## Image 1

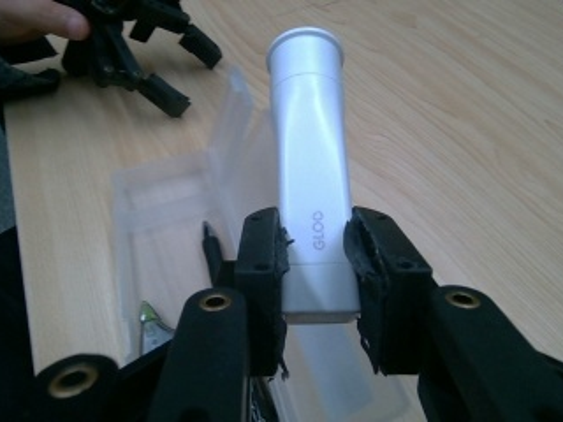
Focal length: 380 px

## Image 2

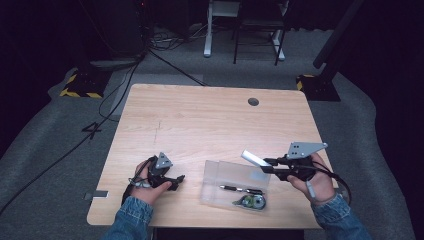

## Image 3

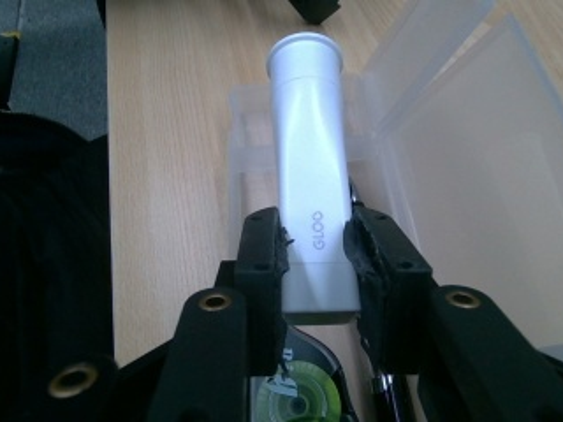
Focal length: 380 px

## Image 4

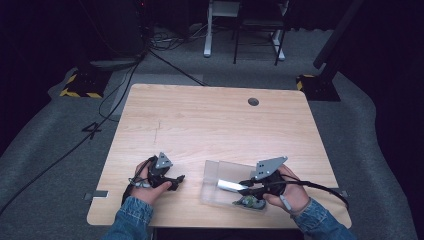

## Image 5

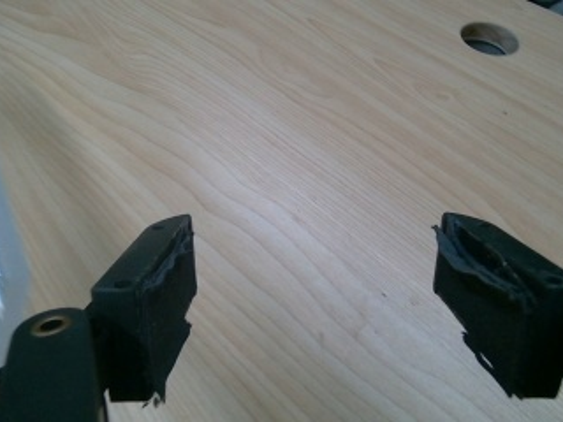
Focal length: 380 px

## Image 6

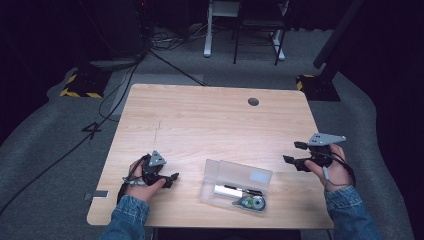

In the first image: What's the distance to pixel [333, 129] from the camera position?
Around 12.4 centimeters.
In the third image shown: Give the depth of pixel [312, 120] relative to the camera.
About 12.4 centimeters from the camera.
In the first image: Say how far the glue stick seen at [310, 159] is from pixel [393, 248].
They're about 4.6 centimeters apart.
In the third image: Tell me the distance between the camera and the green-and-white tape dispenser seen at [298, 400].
13.9 centimeters or so.
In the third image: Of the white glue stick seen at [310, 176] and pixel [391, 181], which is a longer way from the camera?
Pixel [391, 181] is deeper.
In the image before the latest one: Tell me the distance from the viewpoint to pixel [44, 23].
I'd say 31.9 centimeters.
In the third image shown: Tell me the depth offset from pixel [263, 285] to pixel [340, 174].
Pixel [340, 174] sits 3.9 centimeters further back.
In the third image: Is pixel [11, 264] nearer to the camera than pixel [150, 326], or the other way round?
Going with pixel [150, 326].
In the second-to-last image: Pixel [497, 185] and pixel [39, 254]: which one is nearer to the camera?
The nearer one is pixel [39, 254].
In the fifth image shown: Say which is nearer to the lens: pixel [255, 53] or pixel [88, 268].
That would be pixel [88, 268].
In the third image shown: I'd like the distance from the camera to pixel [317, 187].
The depth is 11.0 centimeters.
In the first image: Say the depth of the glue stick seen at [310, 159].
About 11.7 centimeters from the camera.
